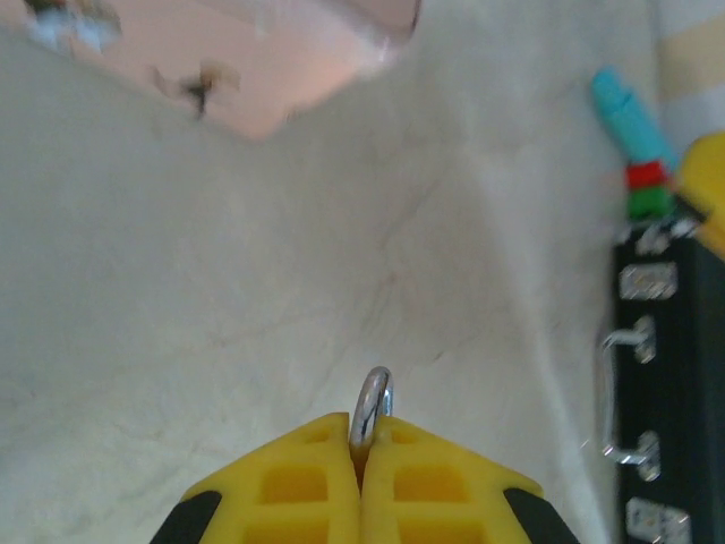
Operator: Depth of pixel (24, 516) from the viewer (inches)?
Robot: 5.1 in.
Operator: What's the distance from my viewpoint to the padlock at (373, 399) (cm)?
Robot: 8.5 cm.
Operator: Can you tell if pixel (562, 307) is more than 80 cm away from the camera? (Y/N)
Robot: N.
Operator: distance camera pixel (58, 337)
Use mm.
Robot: 139 mm.
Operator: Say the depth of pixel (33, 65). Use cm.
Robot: 14.1 cm.
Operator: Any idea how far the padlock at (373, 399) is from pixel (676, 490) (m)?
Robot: 0.391 m.
